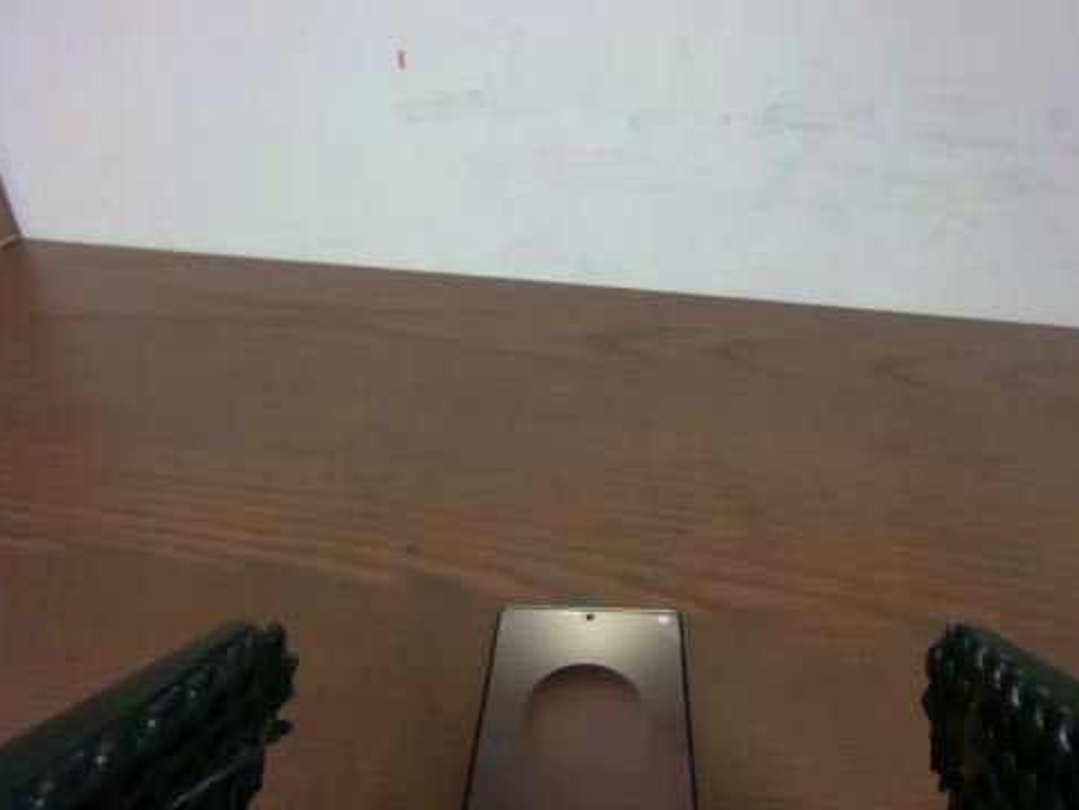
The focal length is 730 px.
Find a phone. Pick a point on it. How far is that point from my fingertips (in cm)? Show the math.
Where the fingertips would meet: pixel (602, 664), depth ~ 9.5 cm
Phone: pixel (583, 739), depth ~ 26.3 cm
Forward = object depth - fingertip depth = 26.3 - 9.5 = 16.8 cm
Right of the fingertips ~ -0.9 cm
Down from the fingertips ~ 8.7 cm
Distance = sqrt(forward**2 + right**2 + down**2) = sqrt(16.8**2 + (-0.9)**2 + 8.7**2) = 18.9 cm
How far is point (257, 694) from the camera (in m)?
0.092
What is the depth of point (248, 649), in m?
0.090
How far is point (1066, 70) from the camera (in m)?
0.515
